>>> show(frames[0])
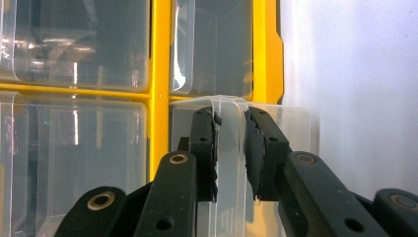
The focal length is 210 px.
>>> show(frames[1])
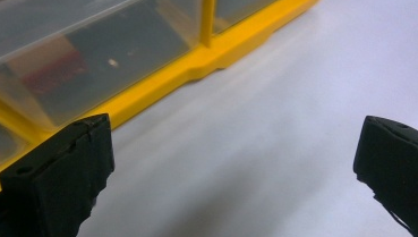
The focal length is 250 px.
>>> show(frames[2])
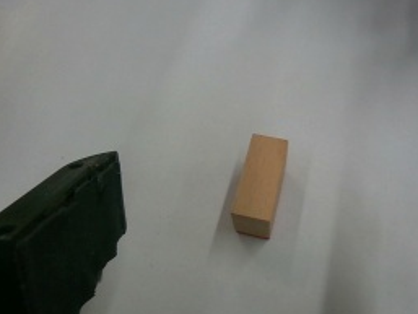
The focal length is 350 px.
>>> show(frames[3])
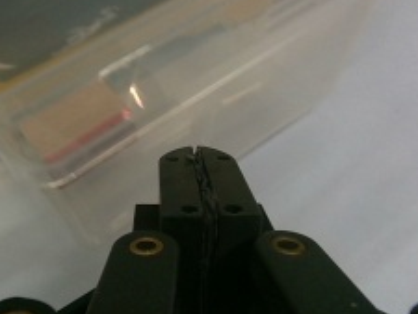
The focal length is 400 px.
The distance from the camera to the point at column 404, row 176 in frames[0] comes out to 12 centimeters.
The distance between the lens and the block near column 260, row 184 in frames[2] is 13 centimeters.
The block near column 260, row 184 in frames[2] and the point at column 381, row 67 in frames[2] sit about 11 centimeters from each other.
